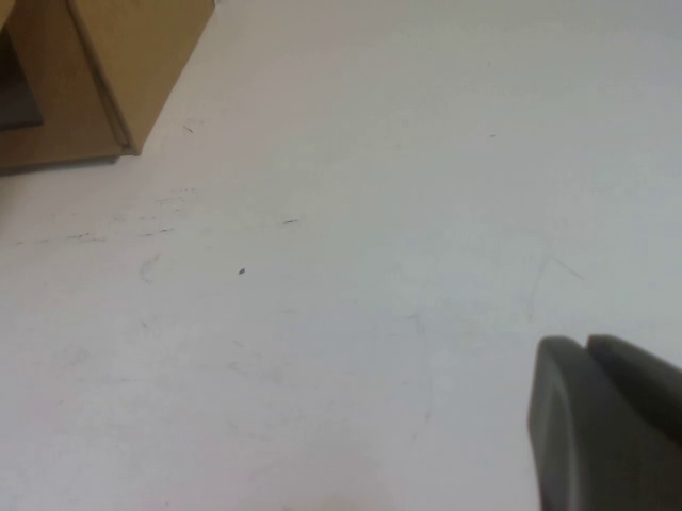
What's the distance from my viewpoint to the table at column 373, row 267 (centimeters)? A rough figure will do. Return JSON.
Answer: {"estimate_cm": 34}
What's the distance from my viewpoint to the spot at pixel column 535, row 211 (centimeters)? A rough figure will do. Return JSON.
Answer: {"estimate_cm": 36}
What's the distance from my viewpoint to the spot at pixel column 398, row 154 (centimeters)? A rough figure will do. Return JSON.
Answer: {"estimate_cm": 42}
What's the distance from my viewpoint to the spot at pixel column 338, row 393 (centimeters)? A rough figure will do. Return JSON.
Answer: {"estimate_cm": 28}
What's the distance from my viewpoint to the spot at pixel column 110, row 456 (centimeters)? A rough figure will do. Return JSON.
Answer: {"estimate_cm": 28}
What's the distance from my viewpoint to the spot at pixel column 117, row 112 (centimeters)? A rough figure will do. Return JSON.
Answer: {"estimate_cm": 45}
